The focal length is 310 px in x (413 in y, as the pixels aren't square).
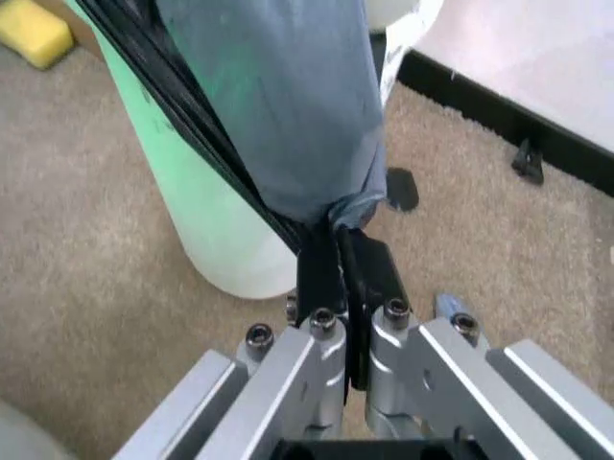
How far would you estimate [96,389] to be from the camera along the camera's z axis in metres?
0.317

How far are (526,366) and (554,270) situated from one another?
485 millimetres

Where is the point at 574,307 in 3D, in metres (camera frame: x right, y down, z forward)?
(0.370, 0.077, 0.419)

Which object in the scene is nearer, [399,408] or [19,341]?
[399,408]

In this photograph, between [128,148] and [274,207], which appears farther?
[128,148]

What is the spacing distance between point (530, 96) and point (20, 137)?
0.765 metres

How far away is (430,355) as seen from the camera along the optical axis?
72mm

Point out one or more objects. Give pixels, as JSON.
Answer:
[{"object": "bag", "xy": [279, 105]}]

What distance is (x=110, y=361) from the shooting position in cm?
33.0

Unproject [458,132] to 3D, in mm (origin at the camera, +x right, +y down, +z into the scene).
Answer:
(267, -128, 534)

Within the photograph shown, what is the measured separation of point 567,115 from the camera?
48.5 centimetres

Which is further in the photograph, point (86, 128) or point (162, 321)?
point (86, 128)

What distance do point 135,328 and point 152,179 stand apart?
159 mm

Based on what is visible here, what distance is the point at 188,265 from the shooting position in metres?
0.384

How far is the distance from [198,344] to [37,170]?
293 mm

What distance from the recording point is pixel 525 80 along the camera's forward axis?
1.592 ft

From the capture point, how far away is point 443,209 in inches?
18.23

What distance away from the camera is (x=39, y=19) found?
48.8cm
